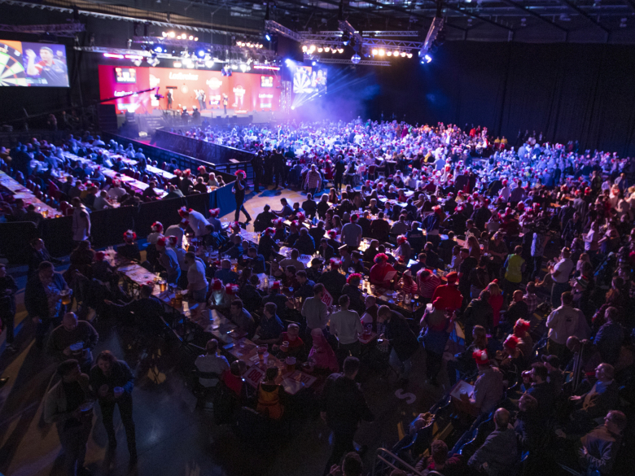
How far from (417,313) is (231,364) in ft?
9.36

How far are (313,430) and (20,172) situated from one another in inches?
585

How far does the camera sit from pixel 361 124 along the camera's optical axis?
30.4 meters

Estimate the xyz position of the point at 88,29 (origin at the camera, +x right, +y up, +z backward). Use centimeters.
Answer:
(-1187, 1102, -2595)

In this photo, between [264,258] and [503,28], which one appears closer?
[264,258]

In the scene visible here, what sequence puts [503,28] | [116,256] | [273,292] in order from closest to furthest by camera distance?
[273,292] → [116,256] → [503,28]

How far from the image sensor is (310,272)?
775cm

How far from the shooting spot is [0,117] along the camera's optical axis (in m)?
24.2

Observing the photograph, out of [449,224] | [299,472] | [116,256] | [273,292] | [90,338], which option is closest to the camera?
[299,472]

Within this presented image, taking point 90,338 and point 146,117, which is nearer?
point 90,338

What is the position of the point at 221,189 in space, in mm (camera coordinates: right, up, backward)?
(-2814, 1474, -14226)

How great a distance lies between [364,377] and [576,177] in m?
16.1

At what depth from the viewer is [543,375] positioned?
13.9ft

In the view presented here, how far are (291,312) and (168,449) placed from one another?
2.30 meters

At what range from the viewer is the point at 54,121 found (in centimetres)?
2335

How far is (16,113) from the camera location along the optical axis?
24554mm

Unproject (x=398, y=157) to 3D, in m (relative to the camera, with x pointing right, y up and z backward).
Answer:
(3.53, 3.46, -19.11)

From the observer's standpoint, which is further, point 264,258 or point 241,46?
point 241,46

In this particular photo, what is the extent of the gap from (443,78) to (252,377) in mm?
28450

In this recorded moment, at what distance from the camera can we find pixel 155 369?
6753mm

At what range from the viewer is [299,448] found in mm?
5187

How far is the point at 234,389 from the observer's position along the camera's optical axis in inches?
202

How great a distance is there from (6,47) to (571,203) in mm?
25320
